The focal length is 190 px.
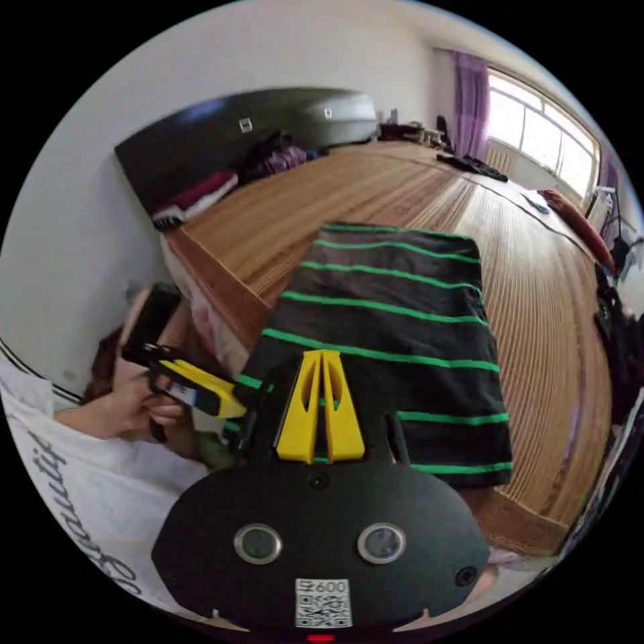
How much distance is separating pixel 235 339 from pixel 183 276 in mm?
303

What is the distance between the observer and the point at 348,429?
6.6 cm

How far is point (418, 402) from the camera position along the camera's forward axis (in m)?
0.171

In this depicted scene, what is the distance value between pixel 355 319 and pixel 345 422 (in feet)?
0.564

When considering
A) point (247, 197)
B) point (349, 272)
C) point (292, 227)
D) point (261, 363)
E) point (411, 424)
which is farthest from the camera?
point (247, 197)

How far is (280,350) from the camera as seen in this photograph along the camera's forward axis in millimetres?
219

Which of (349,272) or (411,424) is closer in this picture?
(411,424)

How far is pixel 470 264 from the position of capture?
24.9 centimetres

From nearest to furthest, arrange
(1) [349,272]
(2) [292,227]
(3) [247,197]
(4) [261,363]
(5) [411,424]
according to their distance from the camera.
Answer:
(5) [411,424] → (4) [261,363] → (1) [349,272] → (2) [292,227] → (3) [247,197]

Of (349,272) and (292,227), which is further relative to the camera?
(292,227)

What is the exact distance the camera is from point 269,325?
9.43 inches

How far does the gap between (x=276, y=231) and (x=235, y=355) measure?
0.303m

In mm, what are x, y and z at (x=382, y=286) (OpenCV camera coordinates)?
(88, -62, 255)

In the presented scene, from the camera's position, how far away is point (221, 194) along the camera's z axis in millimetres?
618

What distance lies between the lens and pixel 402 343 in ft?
0.672

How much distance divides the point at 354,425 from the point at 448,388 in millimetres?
164

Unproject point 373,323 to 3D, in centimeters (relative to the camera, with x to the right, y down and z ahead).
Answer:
(6.6, -0.9, 22.4)

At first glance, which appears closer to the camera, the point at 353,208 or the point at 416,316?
the point at 416,316

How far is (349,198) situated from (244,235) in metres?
0.306

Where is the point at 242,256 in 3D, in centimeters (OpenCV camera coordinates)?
(-16.4, -15.6, 36.5)

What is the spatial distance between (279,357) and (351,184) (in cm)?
61.6

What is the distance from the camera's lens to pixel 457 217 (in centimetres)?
37.2

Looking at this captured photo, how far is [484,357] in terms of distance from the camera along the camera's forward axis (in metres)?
0.175
